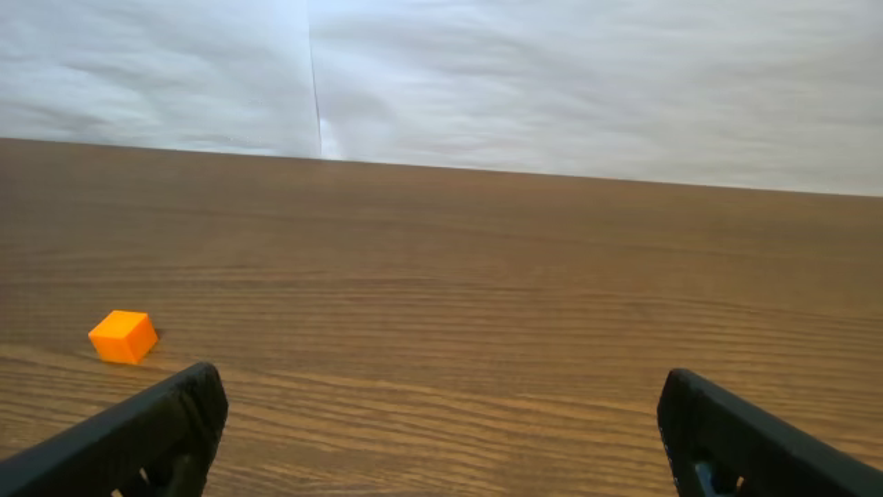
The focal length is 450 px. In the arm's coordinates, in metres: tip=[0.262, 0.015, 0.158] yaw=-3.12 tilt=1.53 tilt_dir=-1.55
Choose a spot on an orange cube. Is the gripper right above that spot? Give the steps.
Orange cube: at (124, 336)
Spot straight below the gripper: below the picture
Error right in the picture ≈ -0.218 m
Error up in the picture ≈ 0.162 m
Picture right, in the arm's axes = (cos(yaw), sin(yaw)) = (cos(-3.12), sin(-3.12)) = (-1.000, -0.022)
Picture up, in the arm's axes = (-sin(yaw), cos(yaw)) = (0.022, -1.000)
Move = error right · picture right + error up · picture up = -0.218 · (-1.000, -0.022) + 0.162 · (0.022, -1.000) = (0.222, -0.157) m
Target = tip + move = (0.262, 0.015) + (0.222, -0.157) = (0.484, -0.142) m
Distance to move = √(0.222² + (-0.157)²) = 0.272 m
Lined up (within 0.02 m)? 0.272 ≥ 0.02, so no
